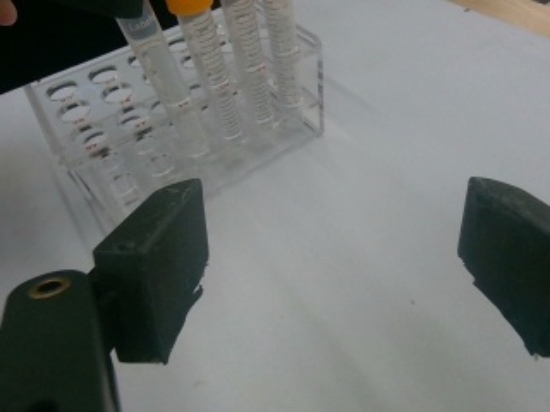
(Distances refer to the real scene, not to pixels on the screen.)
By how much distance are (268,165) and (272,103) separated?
0.04 metres

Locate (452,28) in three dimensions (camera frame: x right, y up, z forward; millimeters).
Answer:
(169, 170, 340)

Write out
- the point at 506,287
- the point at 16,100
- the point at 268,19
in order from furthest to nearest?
1. the point at 16,100
2. the point at 268,19
3. the point at 506,287

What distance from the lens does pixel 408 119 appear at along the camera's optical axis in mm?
271

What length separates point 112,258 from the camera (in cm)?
7.1

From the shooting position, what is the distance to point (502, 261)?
0.08m

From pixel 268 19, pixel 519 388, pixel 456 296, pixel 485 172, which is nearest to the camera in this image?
pixel 519 388

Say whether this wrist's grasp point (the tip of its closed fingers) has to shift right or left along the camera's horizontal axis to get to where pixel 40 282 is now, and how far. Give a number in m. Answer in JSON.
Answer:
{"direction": "left", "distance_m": 0.061}

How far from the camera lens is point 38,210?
26.1 cm

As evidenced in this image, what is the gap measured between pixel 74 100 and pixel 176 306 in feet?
0.58

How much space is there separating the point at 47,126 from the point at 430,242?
21.0 centimetres

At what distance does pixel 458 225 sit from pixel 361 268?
0.06 metres

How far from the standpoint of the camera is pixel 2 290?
0.23 m

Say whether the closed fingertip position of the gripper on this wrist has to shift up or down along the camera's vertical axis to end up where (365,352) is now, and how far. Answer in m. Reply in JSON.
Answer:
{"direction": "down", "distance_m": 0.064}

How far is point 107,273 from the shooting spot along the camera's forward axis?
2.83 inches

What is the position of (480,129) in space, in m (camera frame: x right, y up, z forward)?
(0.147, 0.055, 0.255)

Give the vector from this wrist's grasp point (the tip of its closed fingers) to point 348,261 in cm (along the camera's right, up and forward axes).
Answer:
(2.2, -2.5, 9.5)

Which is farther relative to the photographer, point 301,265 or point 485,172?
point 485,172

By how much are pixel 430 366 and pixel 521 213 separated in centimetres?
12.0

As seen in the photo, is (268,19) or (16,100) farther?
(16,100)

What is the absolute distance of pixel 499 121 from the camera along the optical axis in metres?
0.26

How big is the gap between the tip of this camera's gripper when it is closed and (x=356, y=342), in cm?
9.3

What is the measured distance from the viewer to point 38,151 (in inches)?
11.75

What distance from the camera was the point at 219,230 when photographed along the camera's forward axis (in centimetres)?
23.1

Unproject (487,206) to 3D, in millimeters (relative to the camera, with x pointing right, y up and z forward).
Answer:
(49, 0, 82)

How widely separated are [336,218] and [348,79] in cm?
14.4
